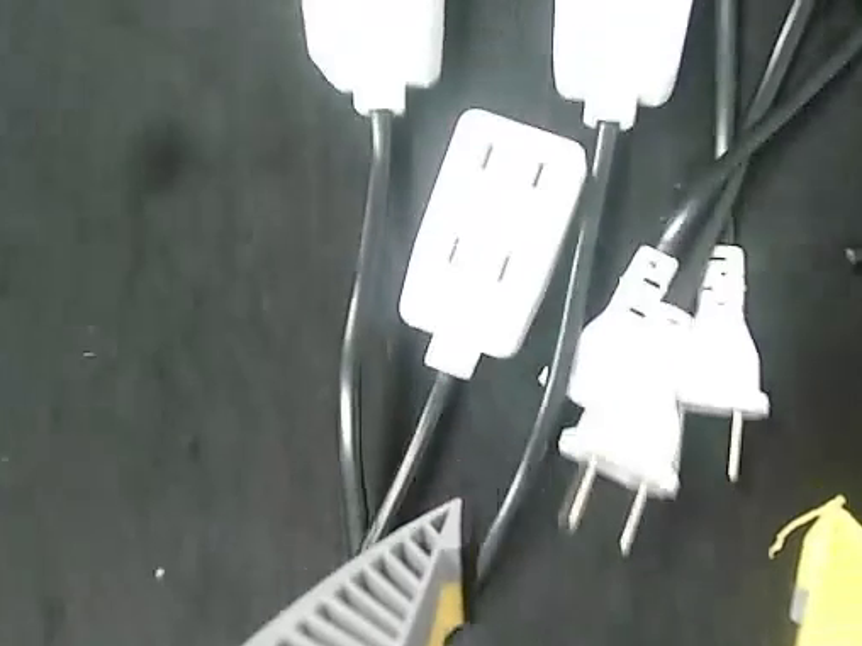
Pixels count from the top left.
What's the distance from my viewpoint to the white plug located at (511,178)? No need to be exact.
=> About 17 cm
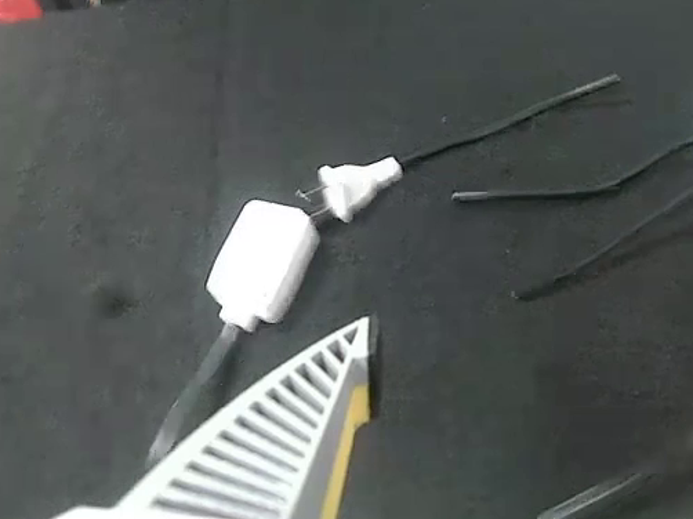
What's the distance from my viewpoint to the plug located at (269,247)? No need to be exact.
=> About 29 cm
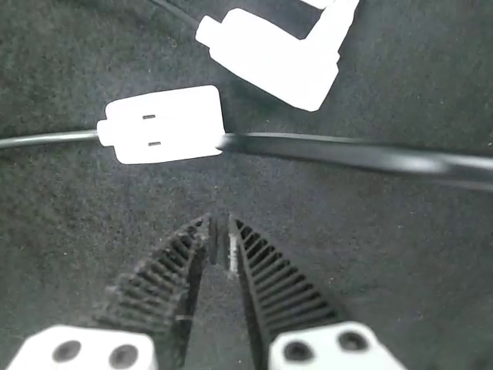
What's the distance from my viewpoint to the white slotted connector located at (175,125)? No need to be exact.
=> About 15 cm
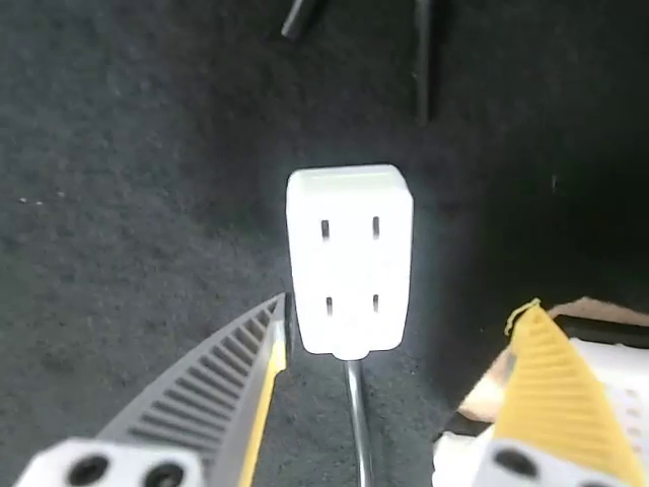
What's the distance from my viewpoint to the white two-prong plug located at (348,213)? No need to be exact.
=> About 11 cm
